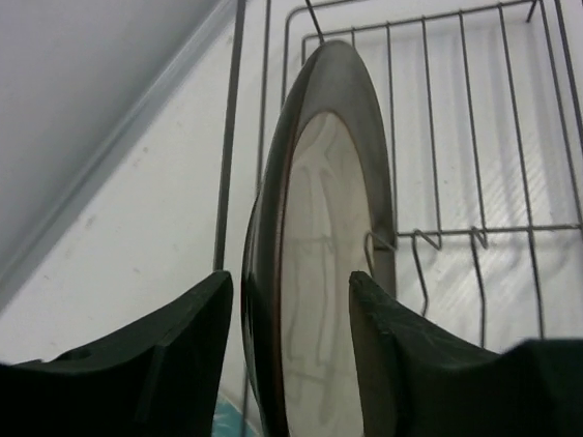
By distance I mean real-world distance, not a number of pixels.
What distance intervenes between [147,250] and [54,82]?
19.0cm

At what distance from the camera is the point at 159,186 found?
395 mm

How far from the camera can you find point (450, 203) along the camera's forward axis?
0.308 metres

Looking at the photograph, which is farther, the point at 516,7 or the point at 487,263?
the point at 516,7

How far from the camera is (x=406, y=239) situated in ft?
1.014

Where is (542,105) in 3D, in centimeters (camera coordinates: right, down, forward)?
(19.6, -8.8, 31.0)

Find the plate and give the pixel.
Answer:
(322, 293)

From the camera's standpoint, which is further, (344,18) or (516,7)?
(344,18)

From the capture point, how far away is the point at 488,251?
28.9 cm

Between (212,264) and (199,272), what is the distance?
15mm

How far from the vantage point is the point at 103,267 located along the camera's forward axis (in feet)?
1.266

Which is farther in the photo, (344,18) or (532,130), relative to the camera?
(344,18)

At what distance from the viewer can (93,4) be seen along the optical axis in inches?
15.47

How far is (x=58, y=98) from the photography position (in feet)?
1.353

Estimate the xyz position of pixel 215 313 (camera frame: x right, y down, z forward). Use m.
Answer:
(-0.023, 0.029, 0.123)

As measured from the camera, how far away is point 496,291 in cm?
28.0

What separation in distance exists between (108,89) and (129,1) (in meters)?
0.091
